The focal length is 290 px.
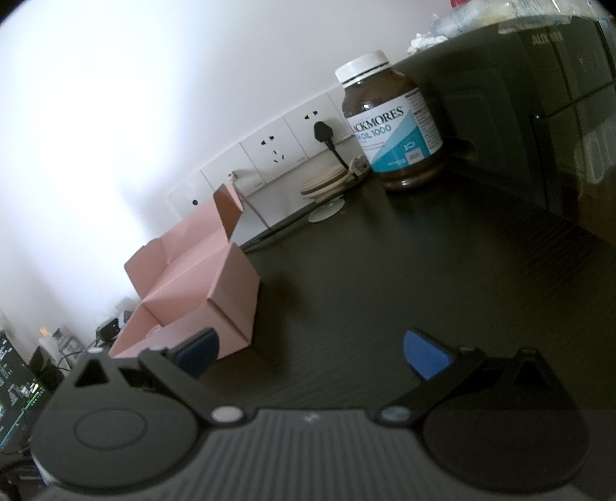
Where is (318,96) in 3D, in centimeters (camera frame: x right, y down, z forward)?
(1.5, -27.7, 41.9)

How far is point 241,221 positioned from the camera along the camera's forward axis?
0.50 metres

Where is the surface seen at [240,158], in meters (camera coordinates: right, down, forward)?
(-0.118, -0.177, 0.455)

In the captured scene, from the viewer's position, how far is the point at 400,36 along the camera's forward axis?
0.37 meters

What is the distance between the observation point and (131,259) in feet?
1.18

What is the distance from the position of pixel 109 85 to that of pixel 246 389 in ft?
1.89

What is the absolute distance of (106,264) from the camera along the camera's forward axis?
0.52 metres

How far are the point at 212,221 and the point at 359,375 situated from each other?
339 mm

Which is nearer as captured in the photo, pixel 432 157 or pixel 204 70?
pixel 432 157

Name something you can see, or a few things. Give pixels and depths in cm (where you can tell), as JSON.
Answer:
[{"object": "black plug", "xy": [322, 133], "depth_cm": 43.3}, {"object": "tall black cabinet", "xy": [539, 116]}]

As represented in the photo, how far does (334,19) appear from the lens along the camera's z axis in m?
0.36

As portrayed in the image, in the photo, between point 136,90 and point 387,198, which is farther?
point 136,90

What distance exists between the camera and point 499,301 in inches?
5.65

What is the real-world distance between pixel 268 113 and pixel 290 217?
0.18 m

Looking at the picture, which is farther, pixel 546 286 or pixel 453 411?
pixel 546 286

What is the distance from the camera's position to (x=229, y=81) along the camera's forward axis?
39.9 centimetres

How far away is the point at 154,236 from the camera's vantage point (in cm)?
50.6

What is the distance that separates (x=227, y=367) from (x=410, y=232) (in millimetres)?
205
